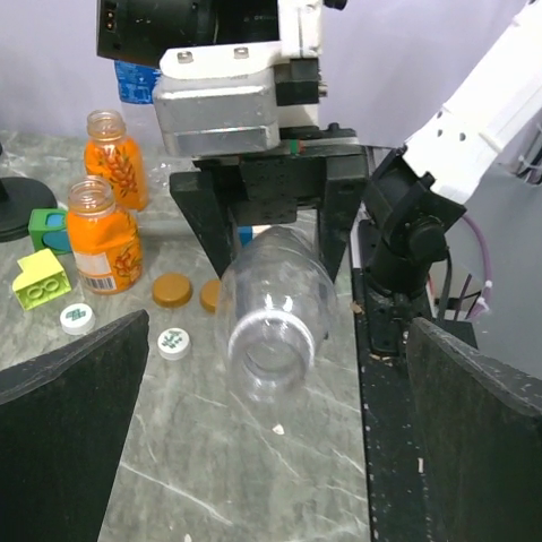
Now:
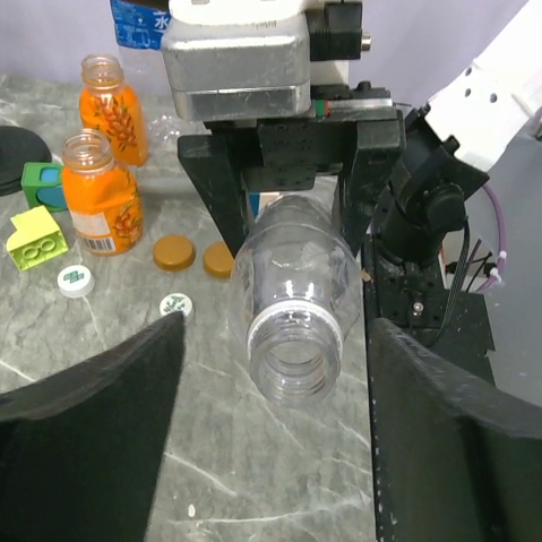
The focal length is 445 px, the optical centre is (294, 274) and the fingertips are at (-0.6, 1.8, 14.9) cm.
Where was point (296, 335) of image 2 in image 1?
[271, 339]
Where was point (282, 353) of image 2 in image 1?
[259, 358]
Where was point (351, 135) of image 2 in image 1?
[322, 169]
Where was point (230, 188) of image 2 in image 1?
[216, 218]
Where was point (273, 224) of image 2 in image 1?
[254, 248]
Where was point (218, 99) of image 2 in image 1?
[200, 138]
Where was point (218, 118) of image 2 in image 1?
[202, 155]
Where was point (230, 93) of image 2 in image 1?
[209, 133]
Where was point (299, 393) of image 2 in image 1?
[274, 393]
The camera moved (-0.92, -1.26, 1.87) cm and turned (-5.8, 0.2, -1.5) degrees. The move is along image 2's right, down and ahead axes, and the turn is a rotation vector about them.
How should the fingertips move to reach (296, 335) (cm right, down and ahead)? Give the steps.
Same point in image 1: (271, 339)
Lens distortion: small
With the camera's turn undone = (271, 339) rotated by (5.8, -0.2, 1.5) degrees = (269, 293)
Shift in y = 293 − 335 = -42 px
Pixels from centre = 293 − 274 = 19 px
Depth = (focal length × move down − pixels from centre × move ahead) / shift = (445 × (-1.26) − 19 × 1.87) / (-42) = (-560.7 − 35.53) / (-42) = -596.23 / (-42) = 14.2 cm
Right of the camera = (x − centre x) × depth / focal length = (296 − 294) × 14.2 / 445 = 0.1 cm
Down from the camera = (y − centre y) × depth / focal length = (335 − 274) × 14.2 / 445 = 1.9 cm
From the fingertips = (right, down, depth) − fingertips = (0.1, 1.9, 14.2) − (-0.6, 1.8, 14.9) = (0.7, 0.1, -0.7) cm
Between the fingers? yes
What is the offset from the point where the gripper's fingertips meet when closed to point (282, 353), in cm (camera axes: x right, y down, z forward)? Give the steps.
Same point in image 1: (259, 358)
Lens distortion: small
With the camera's turn undone = (259, 358) rotated by (5.8, -0.2, 1.5) degrees = (256, 311)
Shift in y = 311 − 353 = -42 px
Pixels from centre = 311 − 274 = 37 px
Depth = (focal length × move down − pixels from centre × move ahead) / shift = (445 × (-1.26) − 37 × 1.87) / (-42) = (-560.7 − 69.19) / (-42) = -629.89 / (-42) = 15.0 cm
Right of the camera = (x − centre x) × depth / focal length = (282 − 294) × 15.0 / 445 = -0.4 cm
Down from the camera = (y − centre y) × depth / focal length = (353 − 274) × 15.0 / 445 = 2.7 cm
From the fingertips = (right, down, depth) − fingertips = (-0.4, 2.7, 15.0) − (-0.6, 1.8, 14.9) = (0.2, 0.9, 0.1) cm
Between the fingers? yes
